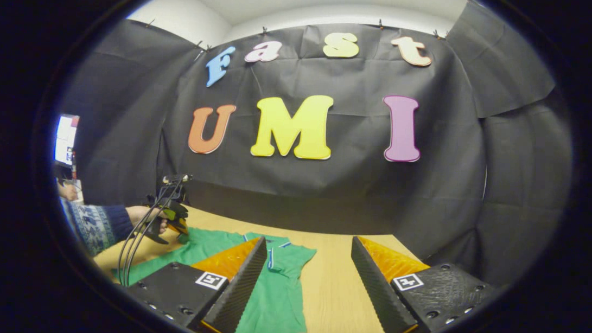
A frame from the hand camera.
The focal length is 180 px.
### Depth reading at point column 350, row 158? No need to be exact.
around 63 centimetres

### Depth reading at point column 196, row 165? No need to be exact.
around 79 centimetres

### Depth reading at point column 390, row 88? No need to be exact.
around 61 centimetres

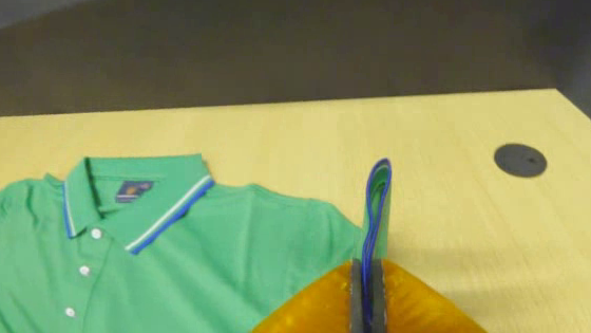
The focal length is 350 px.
### Depth reading at point column 127, row 164? No need to be exact.
around 33 centimetres

### Depth reading at point column 95, row 154? No need to be exact.
around 36 centimetres

### Depth reading at point column 497, row 280? No need to be exact.
around 19 centimetres

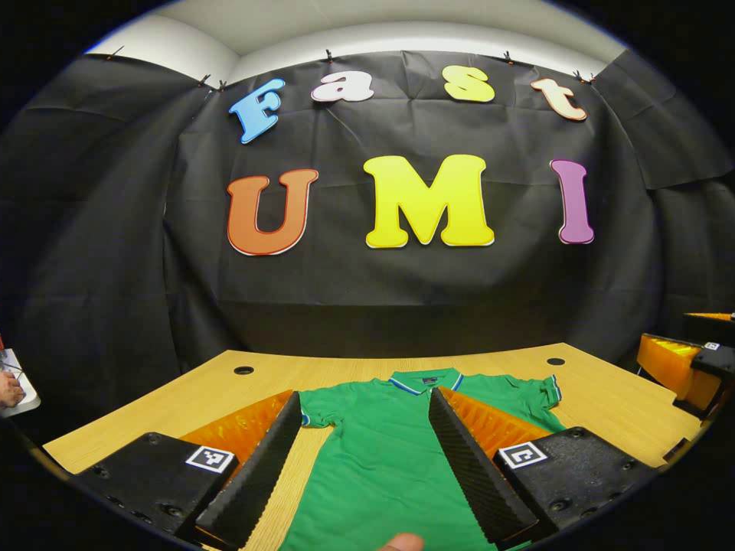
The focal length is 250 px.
### Depth reading at point column 314, row 282? No need to be exact.
around 68 centimetres

### Depth reading at point column 479, row 369? No need to be exact.
around 54 centimetres

### Depth reading at point column 439, row 135? No need to be exact.
around 62 centimetres

